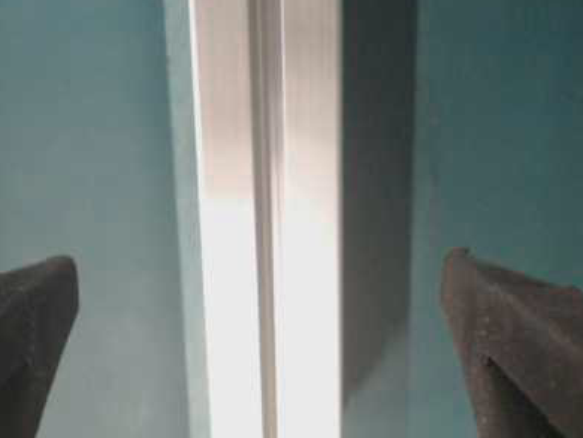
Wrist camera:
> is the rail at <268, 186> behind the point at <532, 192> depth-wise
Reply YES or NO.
NO.
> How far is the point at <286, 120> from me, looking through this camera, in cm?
Approximately 20.6 cm.
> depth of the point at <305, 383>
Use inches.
Approximately 8.9 in.
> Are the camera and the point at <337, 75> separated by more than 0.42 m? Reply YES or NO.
NO.
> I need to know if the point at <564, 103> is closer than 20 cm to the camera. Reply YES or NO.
NO.
